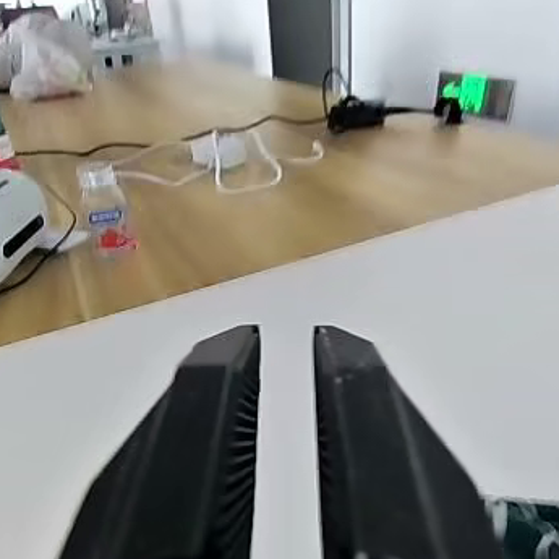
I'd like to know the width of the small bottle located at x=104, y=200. About 3.4 cm, judging by the image.
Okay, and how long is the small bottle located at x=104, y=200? 7.9 cm.
